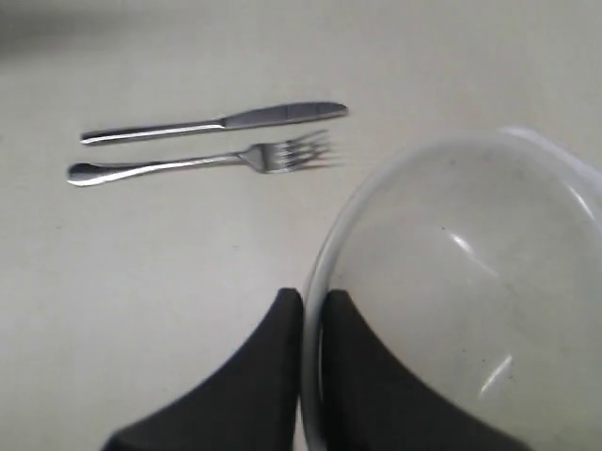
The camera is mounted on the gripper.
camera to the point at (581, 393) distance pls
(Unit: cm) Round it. 15
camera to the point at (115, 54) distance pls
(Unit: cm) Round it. 40
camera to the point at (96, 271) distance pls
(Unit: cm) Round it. 34
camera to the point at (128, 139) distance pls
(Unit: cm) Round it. 37
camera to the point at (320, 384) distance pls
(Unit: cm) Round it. 11
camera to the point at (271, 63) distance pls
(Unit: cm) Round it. 39
